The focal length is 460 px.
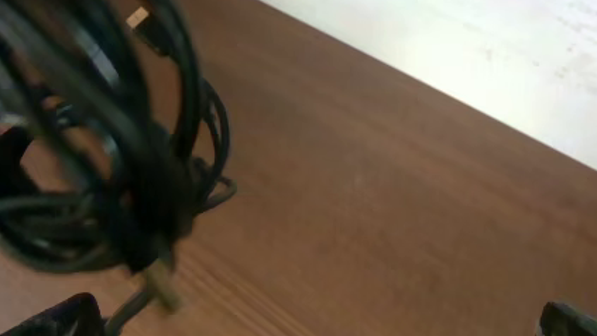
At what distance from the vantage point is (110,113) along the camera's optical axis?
99mm

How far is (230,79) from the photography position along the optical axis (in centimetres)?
67.0

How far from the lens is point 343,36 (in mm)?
704

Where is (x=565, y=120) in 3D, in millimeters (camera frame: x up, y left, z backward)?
(62, -347, -574)

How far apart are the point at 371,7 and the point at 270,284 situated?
1.294 ft

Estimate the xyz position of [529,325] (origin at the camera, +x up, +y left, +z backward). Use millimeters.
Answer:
(-174, -256, -494)

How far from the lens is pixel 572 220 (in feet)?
1.84

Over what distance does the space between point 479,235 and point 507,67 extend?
217 millimetres

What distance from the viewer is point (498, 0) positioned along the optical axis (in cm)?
51.2

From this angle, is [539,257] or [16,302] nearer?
[16,302]

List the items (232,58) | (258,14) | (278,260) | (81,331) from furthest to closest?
(258,14)
(232,58)
(278,260)
(81,331)

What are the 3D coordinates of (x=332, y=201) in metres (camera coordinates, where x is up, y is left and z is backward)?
(-0.041, -0.043, -0.570)

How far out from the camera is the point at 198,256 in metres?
0.53

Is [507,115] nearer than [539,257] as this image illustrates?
No

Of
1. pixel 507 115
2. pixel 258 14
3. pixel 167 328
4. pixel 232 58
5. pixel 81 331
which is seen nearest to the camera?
pixel 81 331

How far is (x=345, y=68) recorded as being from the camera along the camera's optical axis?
0.69 meters

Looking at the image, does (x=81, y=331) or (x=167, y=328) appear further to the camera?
(x=167, y=328)

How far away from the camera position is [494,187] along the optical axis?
1.918 feet

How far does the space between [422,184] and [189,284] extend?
1.010 ft

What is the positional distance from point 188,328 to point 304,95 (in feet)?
1.13

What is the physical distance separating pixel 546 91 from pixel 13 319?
0.66 meters

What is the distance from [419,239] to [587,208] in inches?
9.15

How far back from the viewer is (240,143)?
24.10 inches
